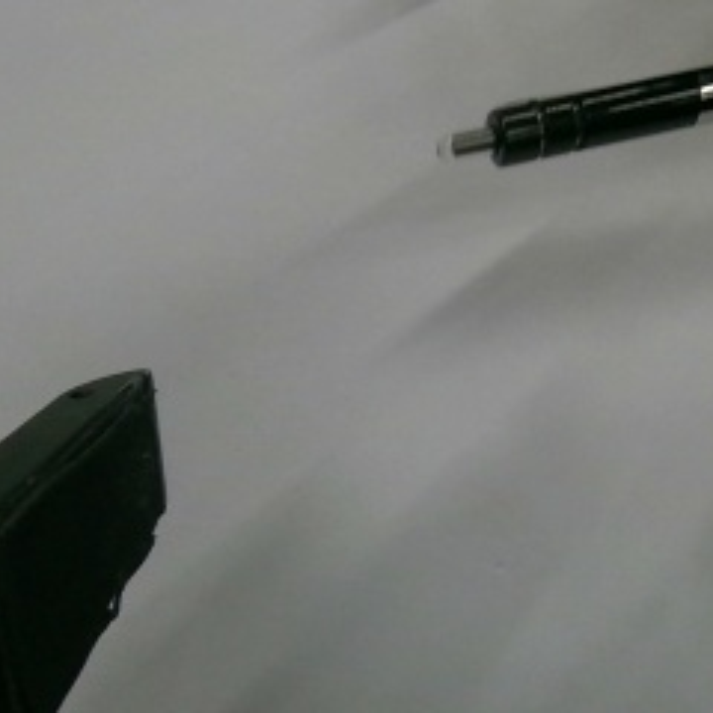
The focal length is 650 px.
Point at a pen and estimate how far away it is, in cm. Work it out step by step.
Position in the image: (536, 129)
Edges: (682, 73), (693, 123)
Size in the image = √((693 - 682)² + (123 - 73)²) = 51 px
Actual size ≈ 1.0 cm
Distance from the camera = focal length × actual size / size in the image = 650 × 1.0 / 51 = 12.7 cm
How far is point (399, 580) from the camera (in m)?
0.12
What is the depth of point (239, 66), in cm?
21.1
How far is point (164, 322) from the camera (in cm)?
15.6
